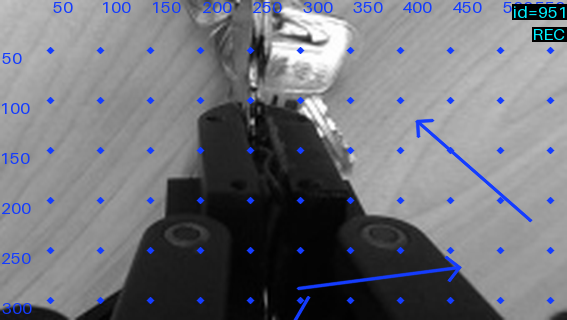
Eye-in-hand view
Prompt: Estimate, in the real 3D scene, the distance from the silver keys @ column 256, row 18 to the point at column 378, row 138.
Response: roughly 5.4cm

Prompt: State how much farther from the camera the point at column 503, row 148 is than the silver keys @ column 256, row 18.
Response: roughly 4.9cm

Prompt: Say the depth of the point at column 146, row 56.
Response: roughly 12.4cm

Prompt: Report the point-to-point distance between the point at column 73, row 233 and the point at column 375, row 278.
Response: roughly 9.1cm

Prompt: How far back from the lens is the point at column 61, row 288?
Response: roughly 13.7cm

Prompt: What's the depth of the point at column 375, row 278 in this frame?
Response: roughly 6.9cm

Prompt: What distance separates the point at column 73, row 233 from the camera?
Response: roughly 13.3cm

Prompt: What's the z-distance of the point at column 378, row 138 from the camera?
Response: roughly 14.1cm

